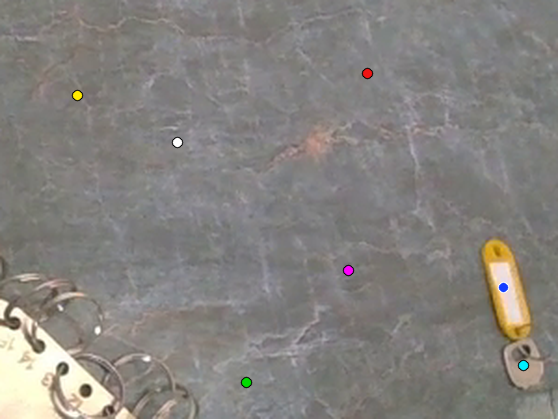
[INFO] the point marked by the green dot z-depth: 26.3cm
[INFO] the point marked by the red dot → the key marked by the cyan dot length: 15.6cm
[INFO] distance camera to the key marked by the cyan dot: 35.9cm
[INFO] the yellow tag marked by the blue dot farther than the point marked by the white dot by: 9.2cm
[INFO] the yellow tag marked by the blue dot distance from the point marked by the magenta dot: 9.6cm
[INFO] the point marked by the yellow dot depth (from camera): 25.1cm
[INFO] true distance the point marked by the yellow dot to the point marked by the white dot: 4.2cm
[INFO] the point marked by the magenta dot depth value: 30.9cm
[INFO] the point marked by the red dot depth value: 35.2cm
